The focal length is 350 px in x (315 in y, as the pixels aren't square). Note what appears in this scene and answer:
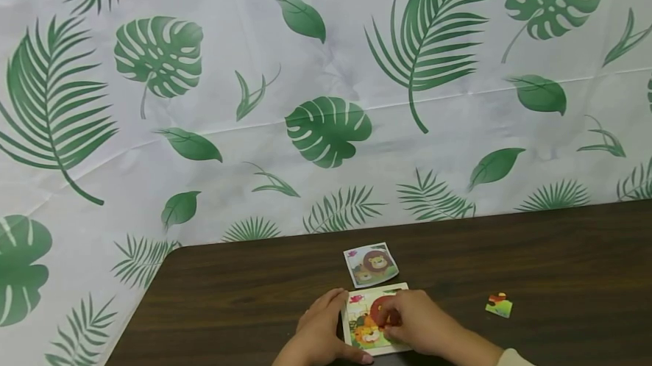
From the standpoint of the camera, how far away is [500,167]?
2.100 feet

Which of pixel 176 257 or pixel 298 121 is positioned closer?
pixel 298 121

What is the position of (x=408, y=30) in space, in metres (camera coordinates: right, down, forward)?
(0.124, -0.254, 0.507)

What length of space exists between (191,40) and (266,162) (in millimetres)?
251

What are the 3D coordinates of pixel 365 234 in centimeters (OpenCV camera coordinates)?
(7.8, 11.0, 70.2)

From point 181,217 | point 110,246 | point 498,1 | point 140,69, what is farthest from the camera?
point 181,217

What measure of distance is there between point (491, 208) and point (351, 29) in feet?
1.50

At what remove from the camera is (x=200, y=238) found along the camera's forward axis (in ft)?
2.42

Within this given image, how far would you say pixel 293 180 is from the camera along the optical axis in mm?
663

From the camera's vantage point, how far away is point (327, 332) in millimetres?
464

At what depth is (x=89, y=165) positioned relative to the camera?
1.780 feet

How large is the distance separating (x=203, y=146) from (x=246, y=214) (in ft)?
0.57

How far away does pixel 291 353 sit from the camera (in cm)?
42.7

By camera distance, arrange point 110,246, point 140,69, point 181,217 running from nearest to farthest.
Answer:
1. point 140,69
2. point 110,246
3. point 181,217

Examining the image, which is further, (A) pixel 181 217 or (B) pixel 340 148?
(A) pixel 181 217

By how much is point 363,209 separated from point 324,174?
113 millimetres

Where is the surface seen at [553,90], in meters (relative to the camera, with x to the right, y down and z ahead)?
(0.372, -0.168, 0.555)

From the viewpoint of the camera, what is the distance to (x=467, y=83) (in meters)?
0.56

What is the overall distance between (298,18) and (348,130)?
0.696 ft

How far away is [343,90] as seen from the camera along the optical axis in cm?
56.4

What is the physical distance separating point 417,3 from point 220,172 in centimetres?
45.3

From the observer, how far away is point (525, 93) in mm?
560

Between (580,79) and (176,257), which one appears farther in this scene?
(176,257)
